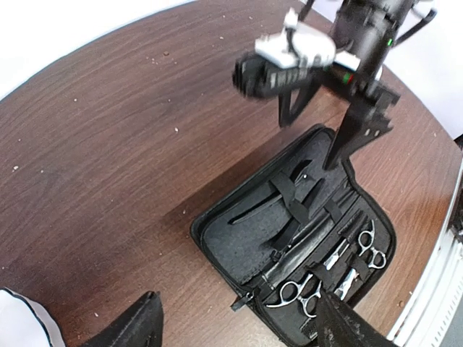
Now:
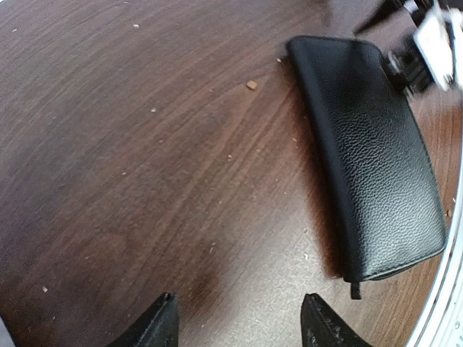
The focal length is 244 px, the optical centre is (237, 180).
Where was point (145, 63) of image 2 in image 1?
[181, 169]
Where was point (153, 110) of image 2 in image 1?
[183, 211]
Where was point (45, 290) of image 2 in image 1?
[97, 315]
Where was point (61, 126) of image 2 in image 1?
[117, 208]
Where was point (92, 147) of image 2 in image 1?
[139, 230]
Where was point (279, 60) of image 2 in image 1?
hidden
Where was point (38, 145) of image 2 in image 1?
[99, 218]
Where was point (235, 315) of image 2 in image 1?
out of view
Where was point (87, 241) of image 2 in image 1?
[131, 291]
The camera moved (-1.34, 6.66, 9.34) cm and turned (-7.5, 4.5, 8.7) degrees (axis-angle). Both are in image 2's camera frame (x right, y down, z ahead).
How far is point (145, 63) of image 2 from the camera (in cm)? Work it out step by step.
Same point in image 1: (181, 169)
Lens distortion: too large to triangulate
Depth ≈ 19.0 cm
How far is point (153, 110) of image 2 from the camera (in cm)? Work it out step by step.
Same point in image 1: (183, 211)
Lens distortion: too large to triangulate
Depth ≈ 17.9 cm
